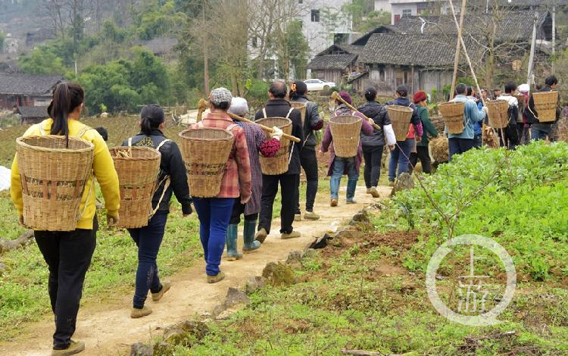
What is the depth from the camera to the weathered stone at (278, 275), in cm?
694.5
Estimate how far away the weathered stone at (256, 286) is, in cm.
679.3
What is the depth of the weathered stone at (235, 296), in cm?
644.1
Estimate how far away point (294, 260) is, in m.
7.555
